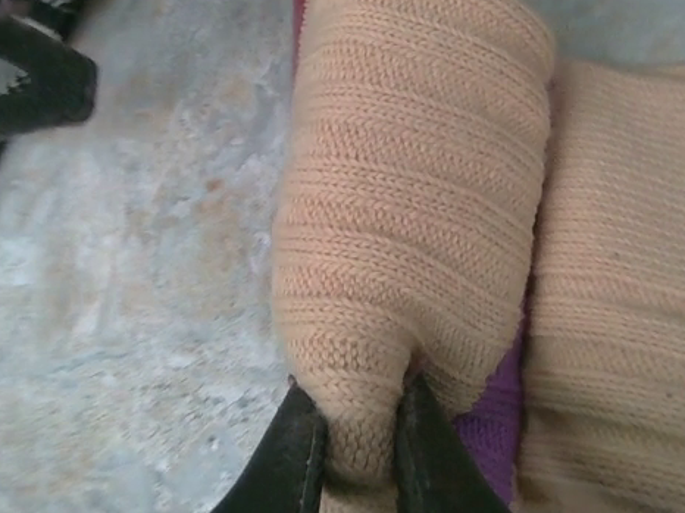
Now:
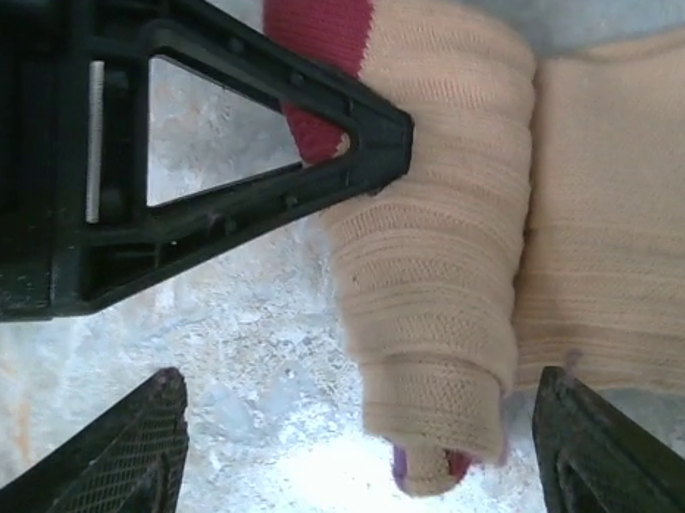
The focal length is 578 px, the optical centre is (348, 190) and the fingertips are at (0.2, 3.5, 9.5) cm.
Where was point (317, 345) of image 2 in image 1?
[254, 409]
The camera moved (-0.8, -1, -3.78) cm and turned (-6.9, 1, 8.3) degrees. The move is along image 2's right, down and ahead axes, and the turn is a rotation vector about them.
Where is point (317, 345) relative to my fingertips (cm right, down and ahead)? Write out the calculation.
Match in image 1: (254, 409)
Lens distortion: small
With the camera's turn undone = (254, 409) rotated by (6.9, -1, -8.3) degrees = (274, 345)
Shift in x = 274 − 317 = -43 px
Pixels from centre = 274 − 348 = -74 px
Depth = (focal length × move right − pixels from centre × move ahead) / shift = (578 × (-0.8) − (-74) × (-3.78)) / (-43) = (-462.4 − 279.72) / (-43) = -742.12 / (-43) = 17.3 cm
Right of the camera = (x − centre x) × depth / focal length = (317 − 348) × 17.3 / 578 = -0.9 cm
Down from the camera = (y − centre y) × depth / focal length = (345 − 190) × 17.3 / 578 = 4.6 cm
From the fingertips = (right, down, depth) − fingertips = (-0.9, 4.6, 17.3) − (0.2, 3.5, 9.5) = (-1.1, 1.1, 7.8) cm
Would closing now pinch that exact spot? no
